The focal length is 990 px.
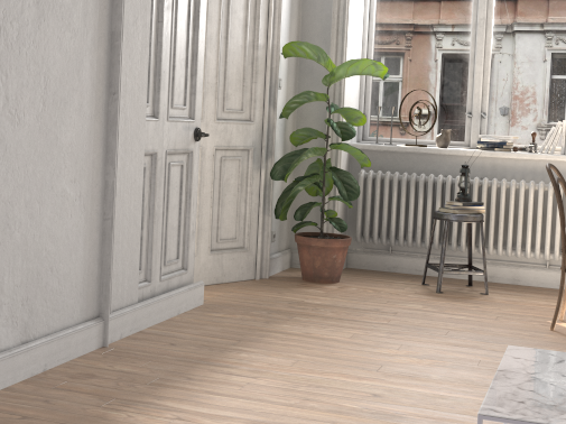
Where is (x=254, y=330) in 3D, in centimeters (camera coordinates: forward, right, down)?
(518, -15, 61)

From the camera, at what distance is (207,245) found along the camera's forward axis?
6416 mm

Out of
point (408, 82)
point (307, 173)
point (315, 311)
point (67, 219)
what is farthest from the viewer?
point (408, 82)

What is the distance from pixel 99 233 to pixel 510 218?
137 inches

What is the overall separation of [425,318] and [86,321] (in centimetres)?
213

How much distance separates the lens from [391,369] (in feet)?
14.9

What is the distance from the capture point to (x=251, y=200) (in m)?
6.68

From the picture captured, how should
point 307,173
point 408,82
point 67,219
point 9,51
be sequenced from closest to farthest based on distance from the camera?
point 9,51
point 67,219
point 307,173
point 408,82

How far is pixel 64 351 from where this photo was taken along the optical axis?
428 centimetres

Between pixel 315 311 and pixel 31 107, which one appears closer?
pixel 31 107

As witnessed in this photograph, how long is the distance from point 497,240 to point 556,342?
6.59 feet

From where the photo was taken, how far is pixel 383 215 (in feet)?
24.0

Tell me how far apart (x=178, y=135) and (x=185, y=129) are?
95 millimetres

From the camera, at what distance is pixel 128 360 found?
4.40 meters

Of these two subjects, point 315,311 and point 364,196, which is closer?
point 315,311

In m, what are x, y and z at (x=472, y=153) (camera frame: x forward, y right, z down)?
(7.21, 1.36, -0.43)

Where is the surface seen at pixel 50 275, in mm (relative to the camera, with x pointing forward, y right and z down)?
(4171, -980, 268)

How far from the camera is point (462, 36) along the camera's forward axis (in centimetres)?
747

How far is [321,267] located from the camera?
22.2 feet

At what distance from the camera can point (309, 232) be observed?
23.1 ft

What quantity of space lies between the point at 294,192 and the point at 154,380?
9.49ft

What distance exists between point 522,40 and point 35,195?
4.50 metres

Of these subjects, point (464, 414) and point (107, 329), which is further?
point (107, 329)
